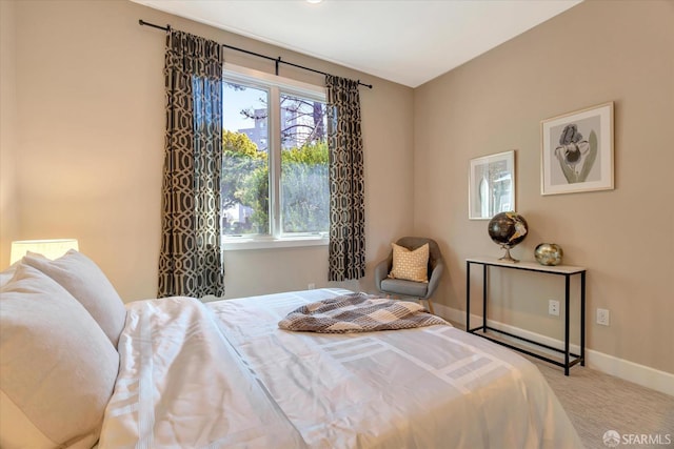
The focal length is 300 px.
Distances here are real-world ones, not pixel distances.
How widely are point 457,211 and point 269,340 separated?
9.10 ft

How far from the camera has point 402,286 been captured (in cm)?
319

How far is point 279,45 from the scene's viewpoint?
3.02 meters

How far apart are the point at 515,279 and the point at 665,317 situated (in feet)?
3.30

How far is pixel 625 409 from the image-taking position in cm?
186

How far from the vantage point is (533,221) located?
9.05 ft

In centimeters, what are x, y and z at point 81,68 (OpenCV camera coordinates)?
(-187, -114, 223)

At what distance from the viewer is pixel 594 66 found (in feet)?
7.73

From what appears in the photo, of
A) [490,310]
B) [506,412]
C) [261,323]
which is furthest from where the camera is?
[490,310]

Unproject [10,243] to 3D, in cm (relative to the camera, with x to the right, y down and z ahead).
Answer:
(-209, 12, 195)

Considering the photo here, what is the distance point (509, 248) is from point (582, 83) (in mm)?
1441

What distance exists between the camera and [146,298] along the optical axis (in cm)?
246

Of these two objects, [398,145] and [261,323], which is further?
[398,145]

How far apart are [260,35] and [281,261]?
2167 mm

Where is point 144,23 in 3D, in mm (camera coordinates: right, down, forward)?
(-1522, -1593, 2414)

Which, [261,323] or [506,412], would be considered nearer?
[506,412]

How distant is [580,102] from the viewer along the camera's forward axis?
2.44 m

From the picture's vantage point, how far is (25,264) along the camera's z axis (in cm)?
109

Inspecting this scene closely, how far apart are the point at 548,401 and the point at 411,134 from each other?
11.3 ft

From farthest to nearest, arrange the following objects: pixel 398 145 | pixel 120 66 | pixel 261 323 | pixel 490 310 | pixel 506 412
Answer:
pixel 398 145
pixel 490 310
pixel 120 66
pixel 261 323
pixel 506 412

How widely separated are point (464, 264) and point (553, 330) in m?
1.00

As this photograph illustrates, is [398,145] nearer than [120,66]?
No

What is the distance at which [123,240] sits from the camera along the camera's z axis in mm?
2396
